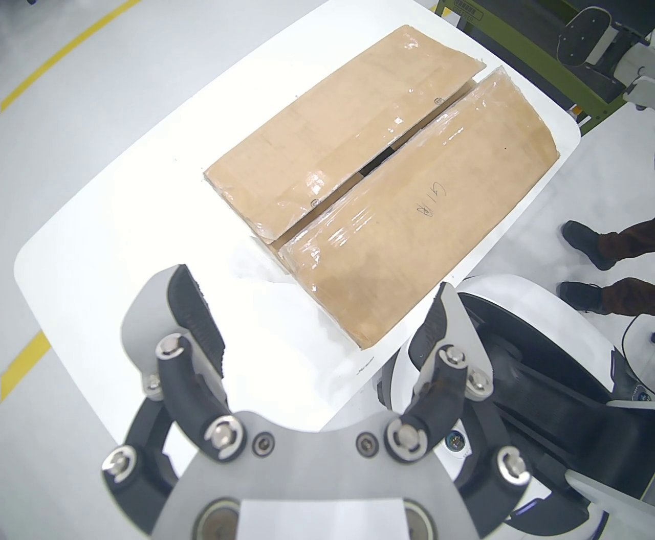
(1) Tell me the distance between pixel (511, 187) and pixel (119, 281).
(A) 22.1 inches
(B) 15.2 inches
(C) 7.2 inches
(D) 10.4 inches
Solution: A
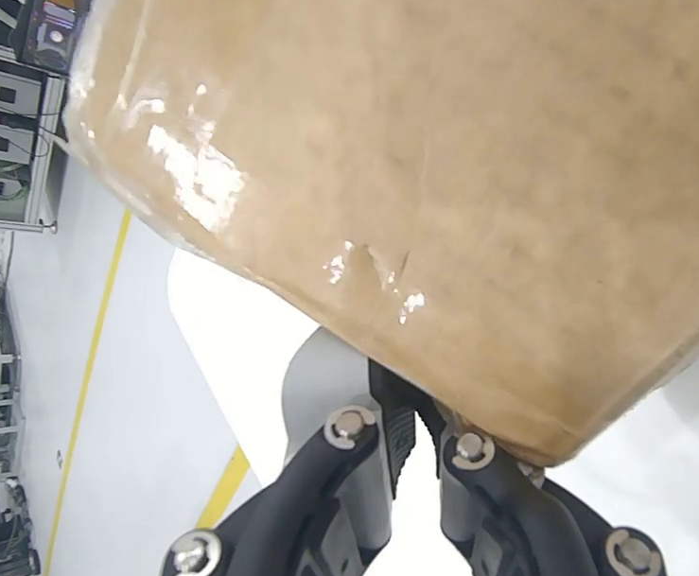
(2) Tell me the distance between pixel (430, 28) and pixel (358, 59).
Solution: 0.5 inches
